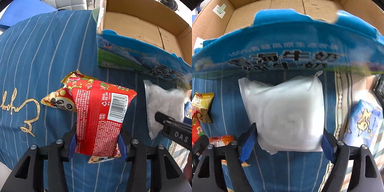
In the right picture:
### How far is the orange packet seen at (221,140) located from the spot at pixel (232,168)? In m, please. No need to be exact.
~0.13 m.

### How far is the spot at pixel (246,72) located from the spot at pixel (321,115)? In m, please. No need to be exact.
~0.12 m.

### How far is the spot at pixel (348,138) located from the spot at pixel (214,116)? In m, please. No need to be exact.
~0.26 m.

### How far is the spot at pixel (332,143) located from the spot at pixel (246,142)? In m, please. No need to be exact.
~0.08 m.

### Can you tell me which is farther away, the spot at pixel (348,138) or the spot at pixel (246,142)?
The spot at pixel (348,138).

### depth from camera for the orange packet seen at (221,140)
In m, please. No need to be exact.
~0.12 m.

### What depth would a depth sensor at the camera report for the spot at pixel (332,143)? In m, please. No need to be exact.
~0.07 m.

